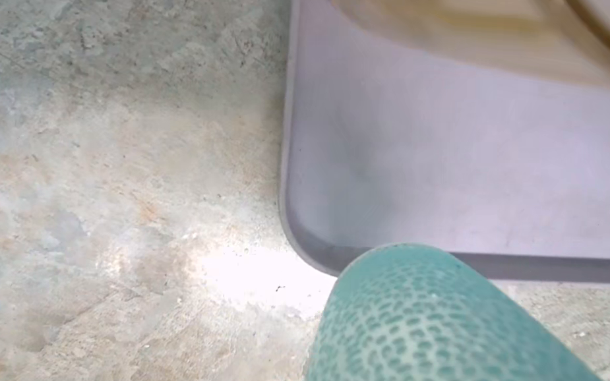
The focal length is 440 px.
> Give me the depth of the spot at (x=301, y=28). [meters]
0.18
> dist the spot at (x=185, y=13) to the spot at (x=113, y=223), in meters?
0.09
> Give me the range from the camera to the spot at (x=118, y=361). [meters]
0.21
